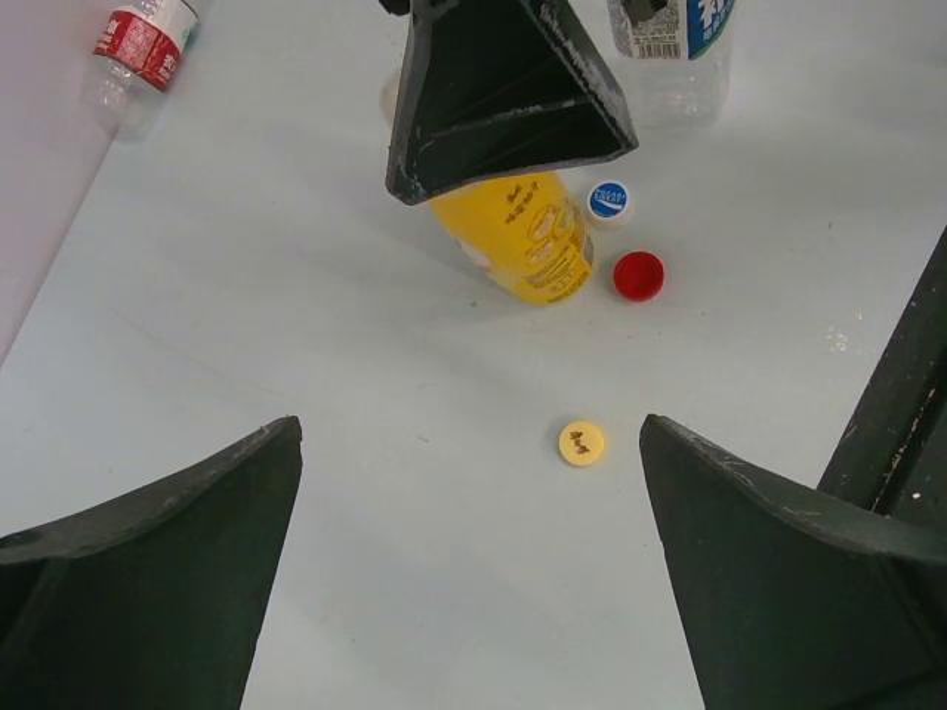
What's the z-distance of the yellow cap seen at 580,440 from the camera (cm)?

That's 37.4 centimeters.

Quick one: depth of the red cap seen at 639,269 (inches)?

Maybe 15.0 inches.

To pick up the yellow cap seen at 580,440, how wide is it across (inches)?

About 1.1 inches across.

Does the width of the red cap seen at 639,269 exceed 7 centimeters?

no

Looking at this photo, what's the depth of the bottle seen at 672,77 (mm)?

Depth: 343 millimeters.

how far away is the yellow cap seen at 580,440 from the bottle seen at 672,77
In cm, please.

22.8 centimeters

